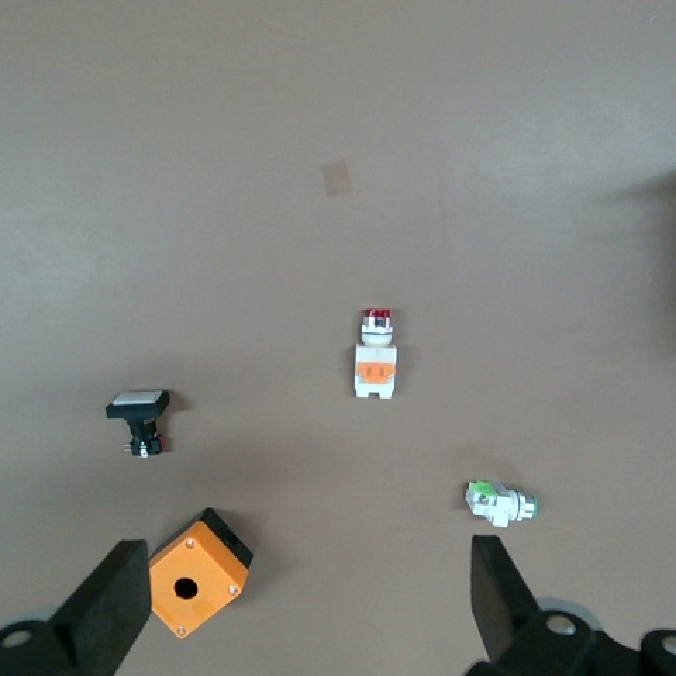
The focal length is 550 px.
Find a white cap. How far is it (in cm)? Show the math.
Position in the image: (140, 418)
Edges: (138, 390), (138, 457)
Size in pixels = 457 - 390 = 67 px
Real size ≈ 6.5 cm
Depth = focal length * real size / size in pixels = 550 * 6.5 / 67 = 53.4 cm
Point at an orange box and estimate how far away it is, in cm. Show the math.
Position in the image: (196, 578)
Edges: (167, 542), (223, 607)
Size in pixels = sqrt((223 - 167)^2 + (607 - 542)^2) = 86 px
Real size ≈ 7.9 cm
Depth = focal length * real size / size in pixels = 550 * 7.9 / 86 = 50.5 cm
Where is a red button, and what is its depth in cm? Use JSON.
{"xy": [375, 355], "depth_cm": 50.5}
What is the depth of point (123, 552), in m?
0.139
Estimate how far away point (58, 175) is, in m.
0.500
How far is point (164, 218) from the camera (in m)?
0.507
